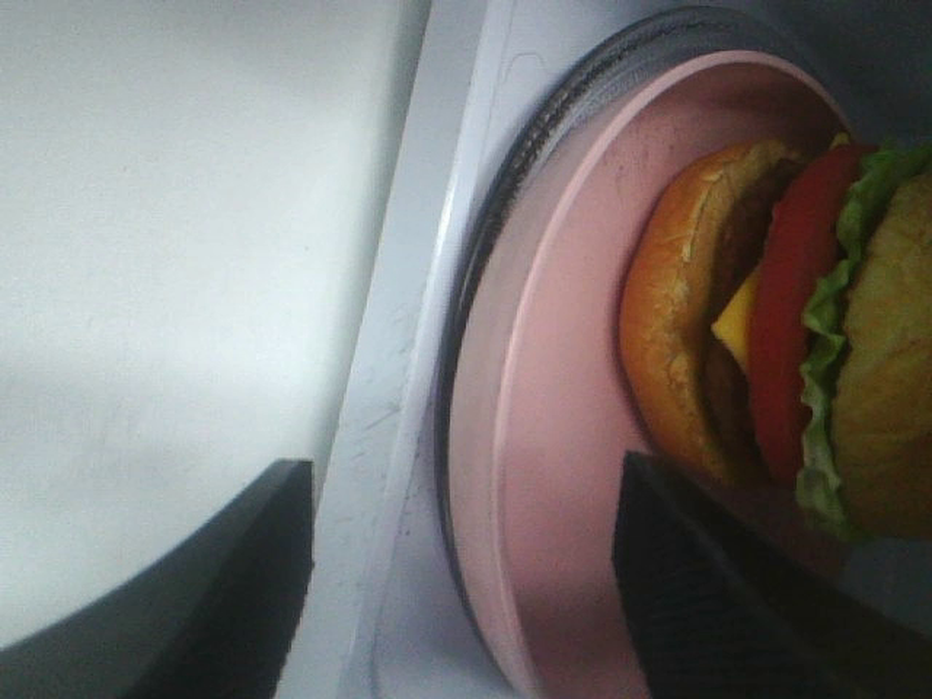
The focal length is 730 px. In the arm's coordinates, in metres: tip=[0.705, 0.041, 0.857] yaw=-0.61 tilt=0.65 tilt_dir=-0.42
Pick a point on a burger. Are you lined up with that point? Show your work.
Burger: pixel (775, 328)
Where the gripper would land if lowered vertically: (230, 356)
Gap right in the image ≈ 0.091 m
Gap up in the image ≈ 0.018 m
Image right, in the arm's axes = (cos(yaw), sin(yaw)) = (cos(-0.61), sin(-0.61)) = (0.820, -0.573)
Image up, in the arm's axes = (-sin(yaw), cos(yaw)) = (0.573, 0.820)
Move = gap right · image right + gap up · image up = 0.091 · (0.820, -0.573) + 0.018 · (0.573, 0.820) = (0.085, -0.037) m
New position = tip + move = (0.705, 0.041) + (0.085, -0.037) = (0.790, 0.004) m
Length of the move = √(0.085² + (-0.037)²) = 0.093 m
Lined up (within 0.02 m)? 0.093 ≥ 0.02, so no
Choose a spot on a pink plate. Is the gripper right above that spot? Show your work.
Pink plate: pixel (545, 425)
Where the gripper would land if lowered vertically: (230, 356)
Gap right in the image ≈ 0.065 m
Gap up in the image ≈ -0.017 m
Image right, in the arm's axes = (cos(yaw), sin(yaw)) = (cos(-0.61), sin(-0.61)) = (0.820, -0.573)
Image up, in the arm's axes = (-sin(yaw), cos(yaw)) = (0.573, 0.820)
Move = gap right · image right + gap up · image up = 0.065 · (0.820, -0.573) + (-0.017) · (0.573, 0.820) = (0.044, -0.051) m
New position = tip + move = (0.705, 0.041) + (0.044, -0.051) = (0.749, -0.010) m
Length of the move = √(0.044² + (-0.051)²) = 0.067 m
Lined up (within 0.02 m)? 0.067 ≥ 0.02, so no
